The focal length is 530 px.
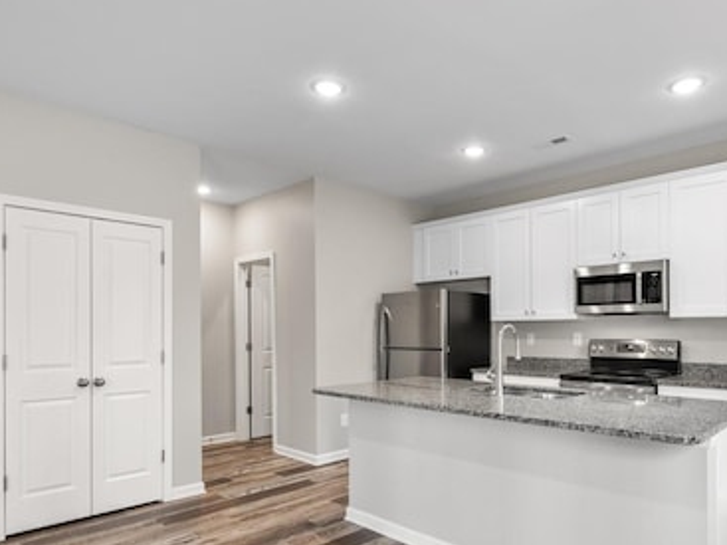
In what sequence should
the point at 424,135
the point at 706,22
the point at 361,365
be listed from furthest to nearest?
1. the point at 361,365
2. the point at 424,135
3. the point at 706,22

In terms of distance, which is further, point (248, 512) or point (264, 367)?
point (264, 367)

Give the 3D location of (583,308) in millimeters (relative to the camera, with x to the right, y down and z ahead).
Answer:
(1903, 316, 4332)

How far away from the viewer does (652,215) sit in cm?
398

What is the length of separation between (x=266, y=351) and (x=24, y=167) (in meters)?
3.29

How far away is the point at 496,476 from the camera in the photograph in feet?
8.26

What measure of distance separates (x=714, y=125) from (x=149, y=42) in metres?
3.64

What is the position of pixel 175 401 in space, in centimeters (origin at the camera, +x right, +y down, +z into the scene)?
(-140, 100, 410)

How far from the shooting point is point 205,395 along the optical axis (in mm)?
6060

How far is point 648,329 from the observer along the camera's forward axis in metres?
4.20

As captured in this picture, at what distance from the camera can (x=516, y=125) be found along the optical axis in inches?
151

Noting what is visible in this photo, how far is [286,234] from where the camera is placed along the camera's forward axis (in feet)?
18.1

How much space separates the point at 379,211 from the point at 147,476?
3280 millimetres

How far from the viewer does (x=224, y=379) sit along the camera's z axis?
20.4 feet

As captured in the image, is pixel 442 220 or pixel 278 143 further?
pixel 442 220

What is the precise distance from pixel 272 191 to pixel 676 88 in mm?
3878

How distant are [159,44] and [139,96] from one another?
0.73 meters

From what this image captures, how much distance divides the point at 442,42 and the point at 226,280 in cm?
423

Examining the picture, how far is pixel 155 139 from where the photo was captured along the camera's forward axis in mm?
4213

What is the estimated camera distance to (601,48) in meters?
2.74

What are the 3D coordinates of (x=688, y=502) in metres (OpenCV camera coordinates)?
(1.26, 0.89, 1.83)

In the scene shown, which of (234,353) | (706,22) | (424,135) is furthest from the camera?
(234,353)

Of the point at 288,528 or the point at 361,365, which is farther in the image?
the point at 361,365
